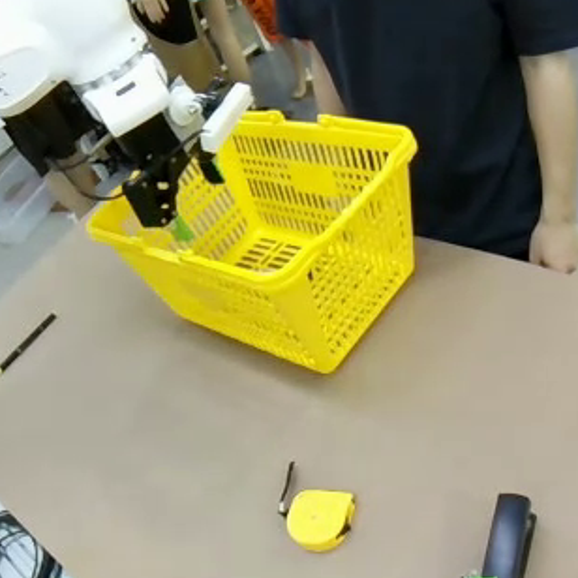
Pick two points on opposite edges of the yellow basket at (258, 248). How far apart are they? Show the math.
True span ≈ 31.7 cm
Edges: (191, 320), (352, 120)
Span in pixels = sqrt((352 - 191)^2 + (320 - 120)^2) = 257 px
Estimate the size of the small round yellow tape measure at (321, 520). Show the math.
True span ≈ 6.4 cm
Edges: (286, 520), (351, 520)
Span in pixels = 351 - 286 = 65 px
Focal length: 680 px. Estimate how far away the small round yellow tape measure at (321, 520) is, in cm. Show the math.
Distance = focal length * true span / span in pixels = 680 * 6.4 / 65 = 67.0 cm
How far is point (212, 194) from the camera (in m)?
0.931
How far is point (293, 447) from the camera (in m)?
0.726
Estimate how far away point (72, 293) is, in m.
1.099
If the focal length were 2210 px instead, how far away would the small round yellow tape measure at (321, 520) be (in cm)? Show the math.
Distance = focal length * true span / span in pixels = 2210 * 6.4 / 65 = 217.6 cm
